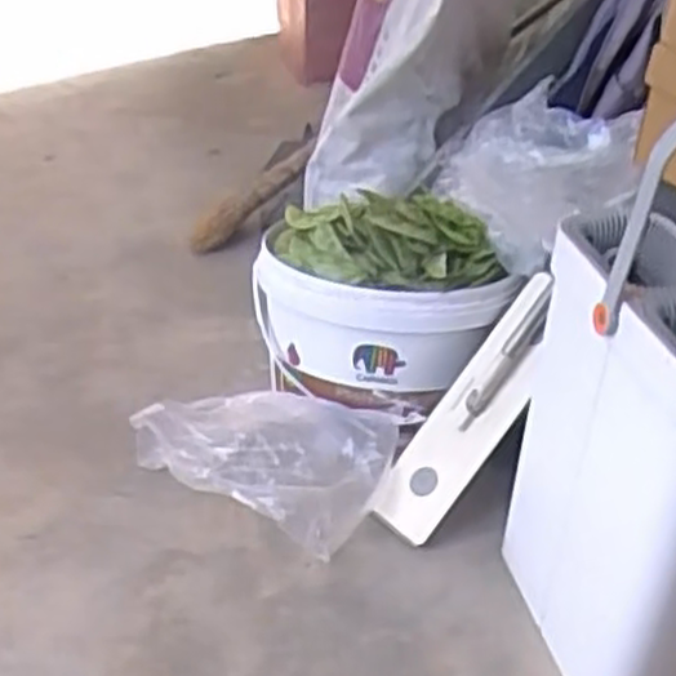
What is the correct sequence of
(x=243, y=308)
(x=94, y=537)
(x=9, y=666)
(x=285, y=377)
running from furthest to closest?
(x=243, y=308) > (x=285, y=377) > (x=94, y=537) > (x=9, y=666)

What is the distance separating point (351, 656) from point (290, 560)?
158mm

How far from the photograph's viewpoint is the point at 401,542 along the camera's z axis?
1205 mm

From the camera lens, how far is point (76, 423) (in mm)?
1367

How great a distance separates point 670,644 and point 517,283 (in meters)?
0.501

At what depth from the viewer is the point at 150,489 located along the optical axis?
4.128 ft

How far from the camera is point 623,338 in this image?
2.883 ft

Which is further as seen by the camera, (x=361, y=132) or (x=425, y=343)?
(x=361, y=132)

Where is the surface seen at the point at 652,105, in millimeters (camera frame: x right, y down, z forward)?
(321, -236, 1063)

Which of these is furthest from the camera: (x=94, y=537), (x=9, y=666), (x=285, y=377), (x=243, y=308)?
(x=243, y=308)

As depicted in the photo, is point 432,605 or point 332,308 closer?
point 432,605

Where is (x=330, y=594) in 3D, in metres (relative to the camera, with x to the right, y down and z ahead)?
(-0.009, 0.306, 1.141)

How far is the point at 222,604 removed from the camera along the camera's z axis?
45.01 inches

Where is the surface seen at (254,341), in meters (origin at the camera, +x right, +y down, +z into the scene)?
(-0.138, 0.007, 1.604)

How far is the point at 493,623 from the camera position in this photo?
111.5cm

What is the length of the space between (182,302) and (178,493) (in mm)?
556

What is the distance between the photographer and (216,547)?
1.206m

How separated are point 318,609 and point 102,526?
1.004 feet

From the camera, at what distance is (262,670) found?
3.441 ft

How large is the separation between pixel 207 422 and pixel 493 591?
434 mm

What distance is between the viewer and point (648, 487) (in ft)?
3.005

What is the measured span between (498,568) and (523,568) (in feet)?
0.097

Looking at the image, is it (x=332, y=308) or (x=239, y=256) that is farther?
(x=239, y=256)
